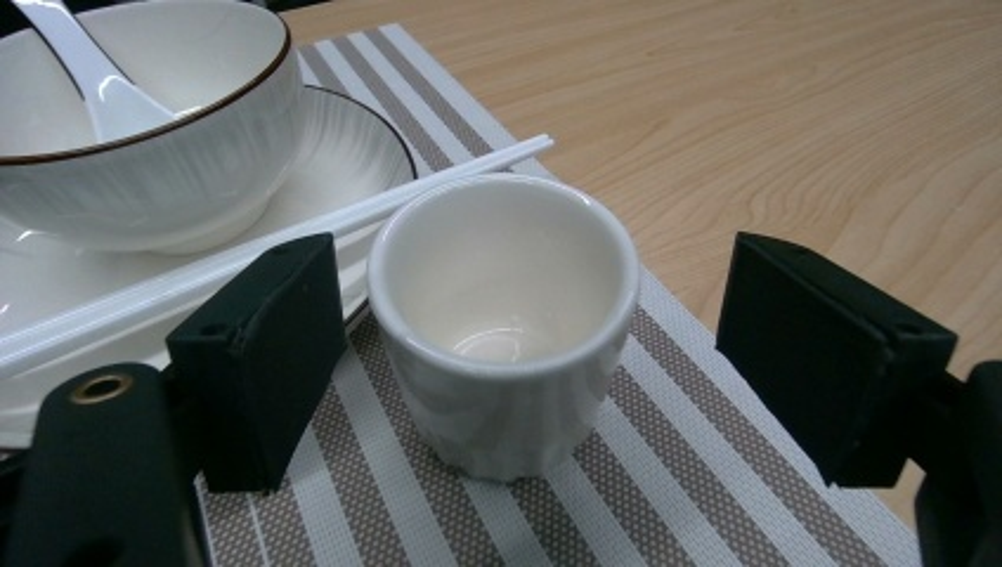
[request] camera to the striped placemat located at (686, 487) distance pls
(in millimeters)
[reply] 154 mm.
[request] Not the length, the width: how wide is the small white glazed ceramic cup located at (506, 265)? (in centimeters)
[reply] 5.9 cm.
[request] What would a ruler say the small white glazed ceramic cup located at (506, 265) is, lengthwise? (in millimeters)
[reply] 85 mm.
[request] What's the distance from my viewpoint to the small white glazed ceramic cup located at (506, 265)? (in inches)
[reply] 6.3 in.
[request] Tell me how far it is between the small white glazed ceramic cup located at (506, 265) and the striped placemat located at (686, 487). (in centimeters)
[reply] 8.7 cm.
